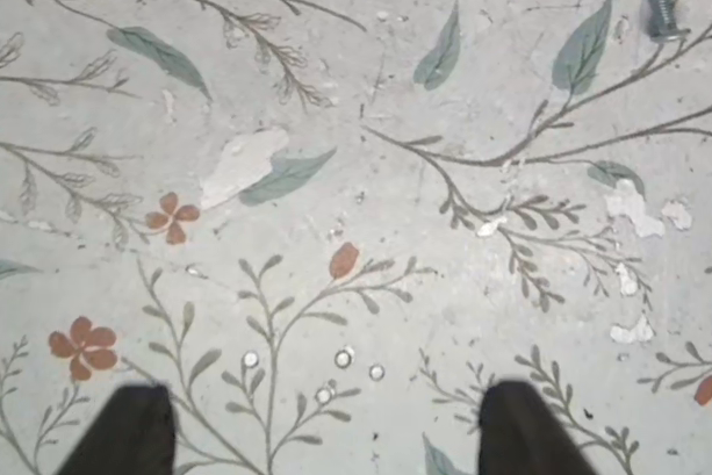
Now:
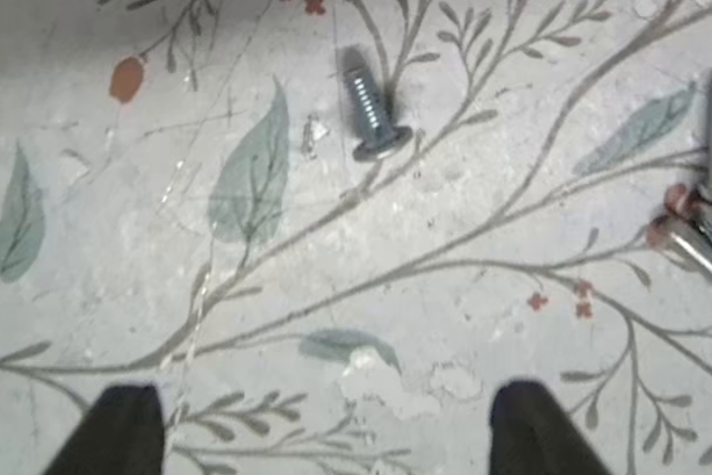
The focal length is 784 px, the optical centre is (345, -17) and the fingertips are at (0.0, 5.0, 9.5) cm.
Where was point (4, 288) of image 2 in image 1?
[424, 94]
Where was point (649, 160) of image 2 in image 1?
out of view
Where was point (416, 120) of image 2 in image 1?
[682, 30]
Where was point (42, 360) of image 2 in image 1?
[434, 148]
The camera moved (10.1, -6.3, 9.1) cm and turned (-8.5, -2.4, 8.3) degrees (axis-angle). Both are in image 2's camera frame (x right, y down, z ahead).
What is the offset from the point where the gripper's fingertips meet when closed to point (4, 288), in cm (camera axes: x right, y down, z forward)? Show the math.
Same point in image 1: (424, 94)
Lens distortion: small
Corrected for the turn = (424, 94) rotated by (8.5, 2.4, -8.3) degrees = (463, -37)
Shift in x = 463 - 4 = 459 px
Pixels from centre = 463 - 345 = 118 px
Depth = (focal length * move right - pixels from centre * move ahead) / shift = (784 * 10.1 - 118 * 9.1) / 459 = (7918.4 - 1073.8) / 459 = 6844.6 / 459 = 14.9 cm
Right of the camera: about -6.5 cm
Down from the camera: about 5.4 cm
Offset = (right, down, depth) - fingertips = (-6.5, 5.4, 14.9) - (0.0, 5.0, 9.5) = (-6.5, 0.4, 5.4) cm
Between the fingers? no
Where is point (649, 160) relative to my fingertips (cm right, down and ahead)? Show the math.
Same point in image 1: out of view, so can't triangulate
Depth by eye: about 15.7 cm
Right of the camera: about 6.1 cm
Down from the camera: about 3.3 cm
Offset = (right, down, depth) - fingertips = (6.1, 3.3, 15.7) - (0.0, 5.0, 9.5) = (6.1, -1.7, 6.2) cm
Between the fingers? no
